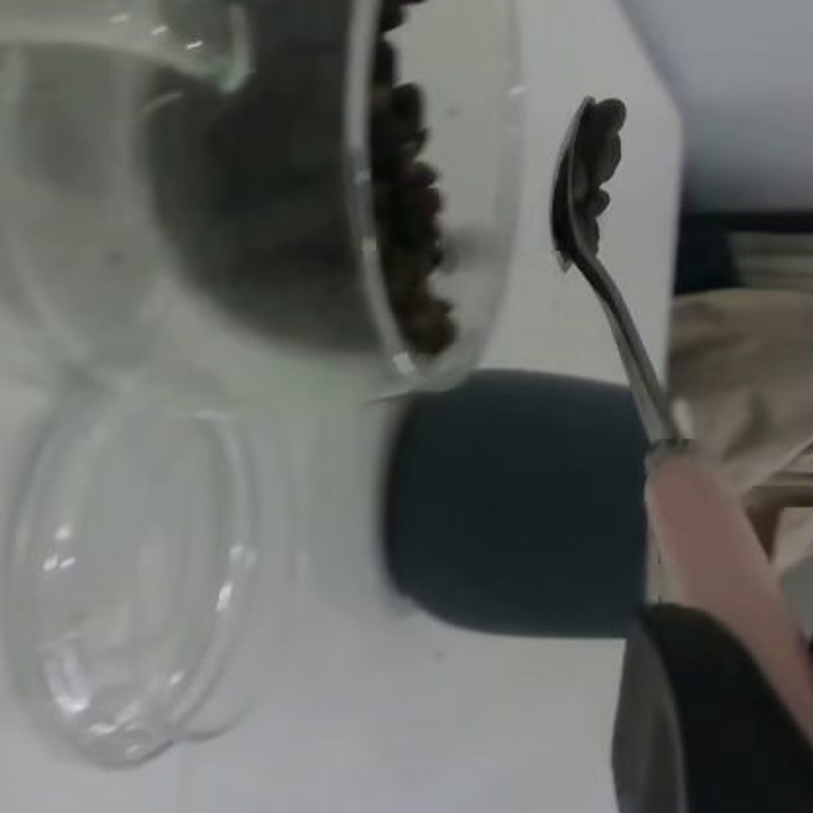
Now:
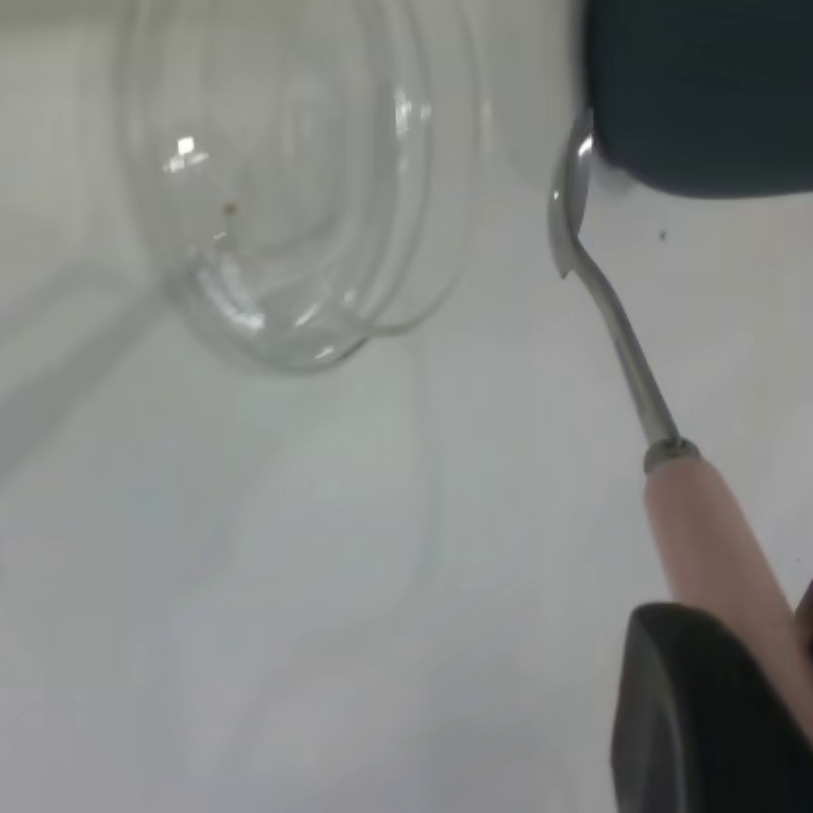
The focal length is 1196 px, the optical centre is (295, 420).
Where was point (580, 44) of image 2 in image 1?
[383, 502]
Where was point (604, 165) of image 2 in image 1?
[394, 594]
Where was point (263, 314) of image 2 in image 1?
[92, 710]
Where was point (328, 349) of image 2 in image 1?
[138, 746]
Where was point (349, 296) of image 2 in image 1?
[167, 699]
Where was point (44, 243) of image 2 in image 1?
out of view
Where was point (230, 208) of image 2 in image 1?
[81, 614]
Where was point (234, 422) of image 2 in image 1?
[49, 807]
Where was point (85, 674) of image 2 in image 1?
out of view
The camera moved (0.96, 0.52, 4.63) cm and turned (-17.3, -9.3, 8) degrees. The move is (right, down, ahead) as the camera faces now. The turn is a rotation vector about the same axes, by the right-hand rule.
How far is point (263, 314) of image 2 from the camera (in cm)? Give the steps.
Same point in image 1: (92, 710)
Lens distortion: small
Corrected for the turn = (92, 710) rotated by (17.3, 9.3, -8) degrees = (307, 353)
Parallax in x = 307 - 263 = 44 px
Pixels from centre = 307 - 295 = 12 px
Depth = (focal length * move right - pixels from centre * move ahead) / parallax = (1196 * 0.96 - 12 * 4.63) / 44 = (1148.16 - 55.56) / 44 = 1092.6 / 44 = 24.8 cm
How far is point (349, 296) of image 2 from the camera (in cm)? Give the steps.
Same point in image 1: (167, 699)
Lens distortion: small
Corrected for the turn = (167, 699) rotated by (17.3, 9.3, -8) degrees = (377, 334)
Parallax in y = 334 - 296 = 38 px
Pixels from centre = 334 - 420 = -86 px
Depth = (focal length * move down - pixels from centre * move ahead) / parallax = (1196 * 0.52 - (-86) * 4.63) / 38 = (621.92 - (-398.18)) / 38 = 1020.1 / 38 = 26.8 cm
